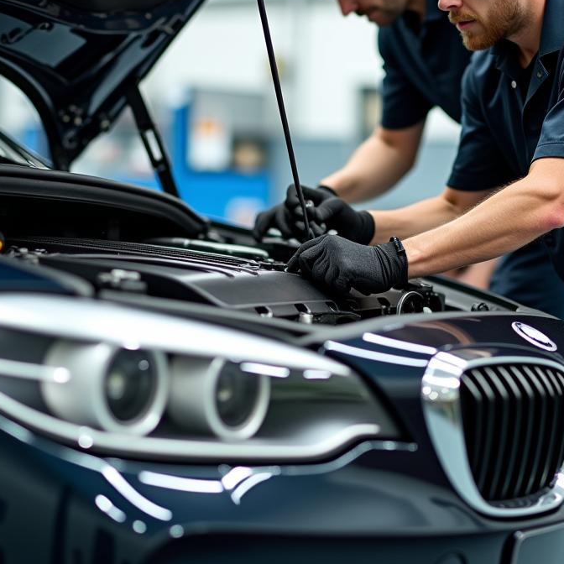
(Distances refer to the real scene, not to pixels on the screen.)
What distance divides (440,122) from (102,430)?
9276 mm

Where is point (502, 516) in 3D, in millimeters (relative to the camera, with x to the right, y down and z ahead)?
(261, 278, 1236)

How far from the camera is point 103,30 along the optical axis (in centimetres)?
229

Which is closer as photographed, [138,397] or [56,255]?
[138,397]

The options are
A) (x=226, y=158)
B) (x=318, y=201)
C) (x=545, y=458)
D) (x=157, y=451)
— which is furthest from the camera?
(x=226, y=158)

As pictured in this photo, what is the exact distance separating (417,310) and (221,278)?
15.3 inches

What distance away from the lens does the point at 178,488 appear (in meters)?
1.04

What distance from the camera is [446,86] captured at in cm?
276

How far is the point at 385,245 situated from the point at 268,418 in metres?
0.64

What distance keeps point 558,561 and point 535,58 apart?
98cm

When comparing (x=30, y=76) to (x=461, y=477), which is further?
(x=30, y=76)

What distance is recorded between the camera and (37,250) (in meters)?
1.69

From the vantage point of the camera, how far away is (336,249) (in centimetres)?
168

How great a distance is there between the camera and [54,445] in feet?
3.37

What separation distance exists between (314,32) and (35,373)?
10.4m

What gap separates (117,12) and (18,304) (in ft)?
4.36

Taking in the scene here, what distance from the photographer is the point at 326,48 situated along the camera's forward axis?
11.1 meters

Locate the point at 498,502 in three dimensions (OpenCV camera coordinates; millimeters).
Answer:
(265, 269, 1275)

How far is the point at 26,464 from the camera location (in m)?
1.02

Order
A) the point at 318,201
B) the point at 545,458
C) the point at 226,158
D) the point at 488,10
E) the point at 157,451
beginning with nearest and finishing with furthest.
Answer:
the point at 157,451 < the point at 545,458 < the point at 488,10 < the point at 318,201 < the point at 226,158

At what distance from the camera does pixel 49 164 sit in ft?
7.83

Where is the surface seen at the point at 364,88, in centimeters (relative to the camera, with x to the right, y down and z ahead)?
(86, -201, 1079)

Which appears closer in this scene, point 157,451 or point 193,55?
point 157,451
